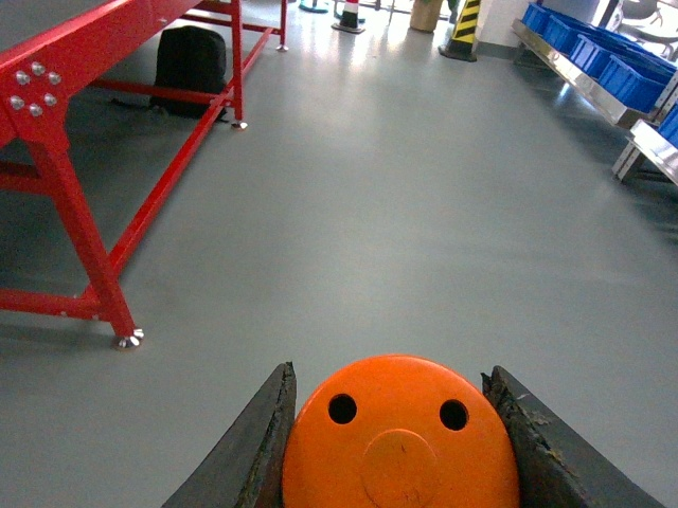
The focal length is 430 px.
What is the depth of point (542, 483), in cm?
7.1
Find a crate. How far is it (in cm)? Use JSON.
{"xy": [637, 90], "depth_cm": 227.0}
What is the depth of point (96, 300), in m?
1.14
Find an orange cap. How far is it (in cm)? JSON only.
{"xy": [396, 433], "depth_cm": 7.8}
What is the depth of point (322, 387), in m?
0.09
